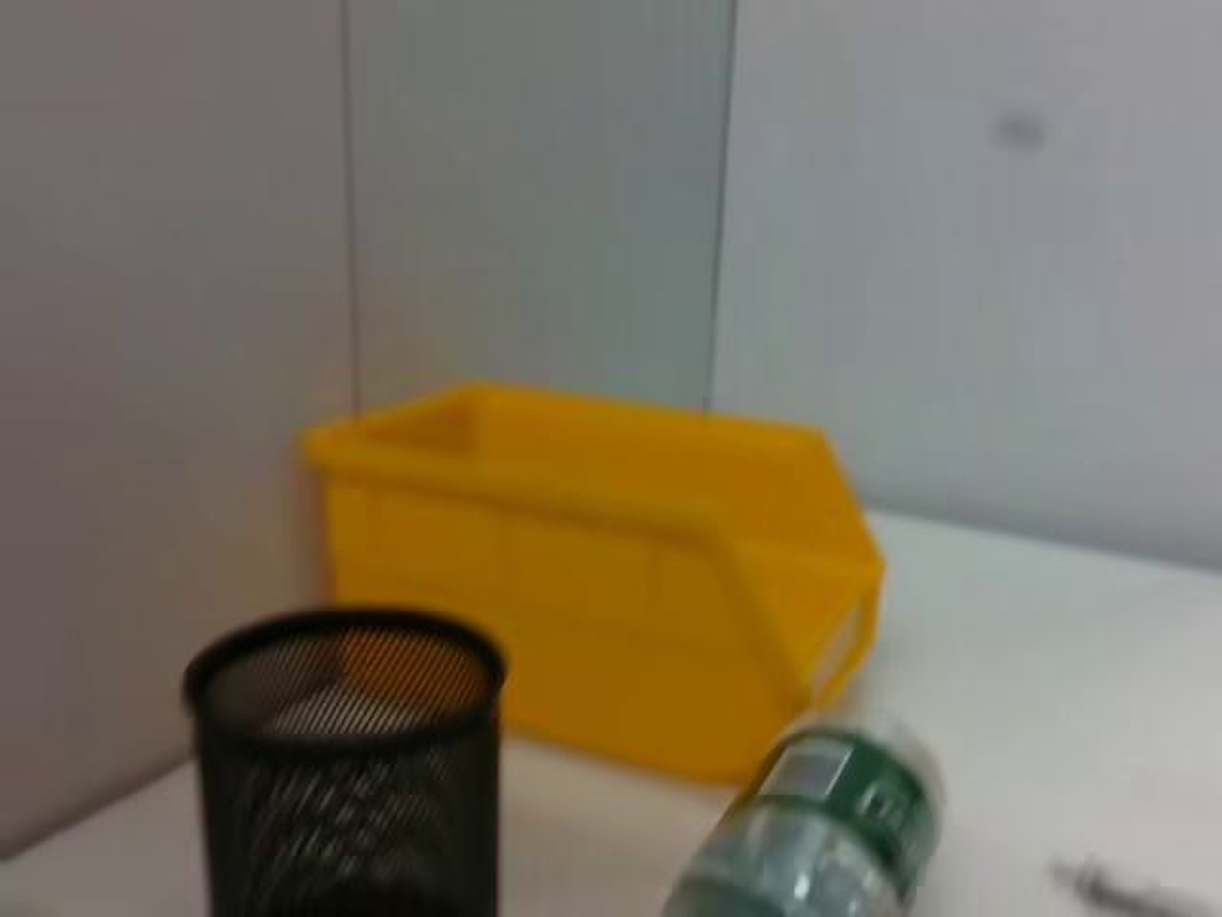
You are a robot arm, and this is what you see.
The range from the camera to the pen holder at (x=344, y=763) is 27.3 centimeters.
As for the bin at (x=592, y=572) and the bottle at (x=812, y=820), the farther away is the bin.
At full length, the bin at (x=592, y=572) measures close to 24.3 centimeters.
